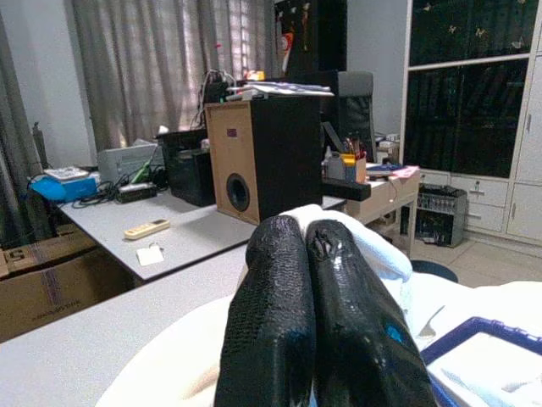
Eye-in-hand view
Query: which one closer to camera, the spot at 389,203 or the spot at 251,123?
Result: spot at 251,123
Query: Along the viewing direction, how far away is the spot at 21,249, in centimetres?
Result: 129.0
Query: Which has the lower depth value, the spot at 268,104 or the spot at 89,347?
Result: spot at 89,347
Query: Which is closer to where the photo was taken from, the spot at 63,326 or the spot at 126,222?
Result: spot at 63,326
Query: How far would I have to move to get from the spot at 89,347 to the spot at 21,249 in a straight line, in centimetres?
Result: 102.3
